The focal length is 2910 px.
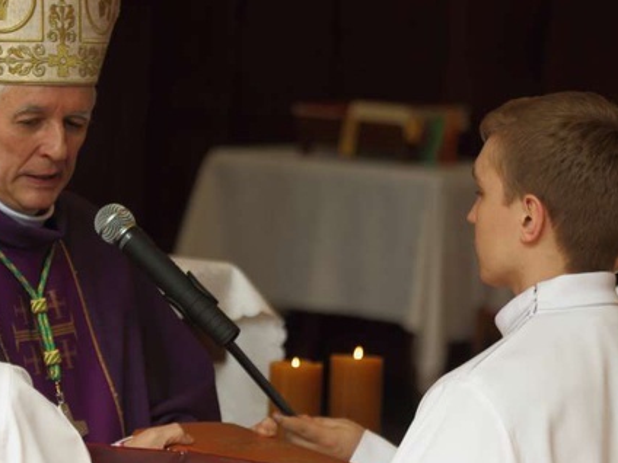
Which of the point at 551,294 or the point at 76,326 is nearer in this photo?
the point at 551,294

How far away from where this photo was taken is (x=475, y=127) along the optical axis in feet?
46.3

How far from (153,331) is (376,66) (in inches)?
338

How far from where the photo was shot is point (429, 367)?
11.6 metres

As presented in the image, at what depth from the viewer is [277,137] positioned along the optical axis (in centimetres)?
1443

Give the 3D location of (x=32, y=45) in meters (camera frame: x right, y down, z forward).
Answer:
(-0.52, -0.35, 5.43)

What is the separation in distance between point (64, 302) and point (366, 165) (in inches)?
270

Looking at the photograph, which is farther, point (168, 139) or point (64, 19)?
point (168, 139)

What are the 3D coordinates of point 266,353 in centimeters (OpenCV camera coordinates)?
(-10, 28, 659)

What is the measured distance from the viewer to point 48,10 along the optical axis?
5557 mm

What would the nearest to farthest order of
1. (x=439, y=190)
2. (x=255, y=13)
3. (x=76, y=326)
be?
(x=76, y=326)
(x=439, y=190)
(x=255, y=13)

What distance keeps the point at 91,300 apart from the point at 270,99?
889cm

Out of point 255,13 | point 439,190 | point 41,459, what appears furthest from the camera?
point 255,13

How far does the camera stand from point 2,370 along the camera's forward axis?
3693 millimetres

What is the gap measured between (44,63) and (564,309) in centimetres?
161

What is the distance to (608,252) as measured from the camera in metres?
4.13

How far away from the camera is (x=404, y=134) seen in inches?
489

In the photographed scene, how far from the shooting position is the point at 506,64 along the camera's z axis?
1398 cm

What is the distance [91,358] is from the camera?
544 centimetres

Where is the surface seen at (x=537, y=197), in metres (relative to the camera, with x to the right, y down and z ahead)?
(0.32, -0.05, 4.07)

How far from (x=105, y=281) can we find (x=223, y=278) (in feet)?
2.77

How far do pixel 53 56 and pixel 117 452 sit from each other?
152cm
